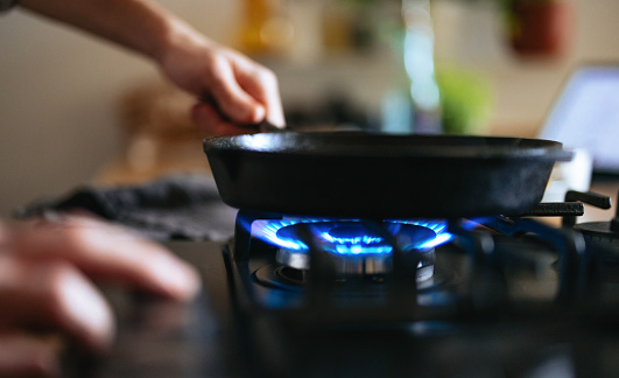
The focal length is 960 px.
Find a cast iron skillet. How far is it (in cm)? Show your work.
Pixel: (381, 174)
Opposite edges: (213, 170), (570, 156)
Size in pixels = √((570 - 213)² + (170 - 156)²) = 357 px
Physical size ≈ 23.4 cm
Distance from the camera = focal length × physical size / size in pixels = 960 × 23.4 / 357 = 62.9 cm
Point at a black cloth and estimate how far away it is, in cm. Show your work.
Pixel: (154, 209)
Opposite edges: (16, 211), (236, 211)
Size in pixels = 236 - 16 = 220 px
Physical size ≈ 22.6 cm
Distance from the camera = focal length × physical size / size in pixels = 960 × 22.6 / 220 = 98.6 cm
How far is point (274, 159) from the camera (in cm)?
63.2
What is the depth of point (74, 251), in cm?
52.5
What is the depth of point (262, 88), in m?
0.97
